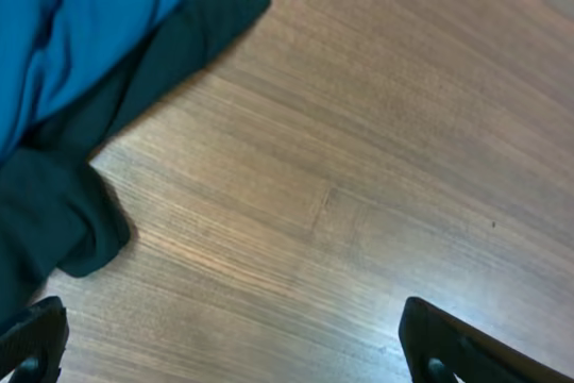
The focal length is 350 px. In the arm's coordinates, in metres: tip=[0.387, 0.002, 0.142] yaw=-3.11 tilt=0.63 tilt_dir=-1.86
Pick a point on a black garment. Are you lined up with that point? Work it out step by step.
Black garment: pixel (50, 221)
Where the gripper would land if lowered straight down: (185, 269)
Gap right in the picture: about -0.079 m
Gap up in the picture: about 0.030 m
Picture right, in the arm's axes = (cos(yaw), sin(yaw)) = (cos(-3.11), sin(-3.11)) = (-1.000, -0.032)
Picture up, in the arm's axes = (-sin(yaw), cos(yaw)) = (0.032, -1.000)
Move = gap right * picture right + gap up * picture up = -0.079 * (-1.000, -0.032) + 0.030 * (0.032, -1.000) = (0.080, -0.027) m
Goal = tip + move = (0.387, 0.002) + (0.080, -0.027) = (0.467, -0.025) m
Length of the move = sqrt(0.080^2 + (-0.027)^2) = 0.084 m
Lined up (within 0.02 m)? 0.084 >= 0.02, so no
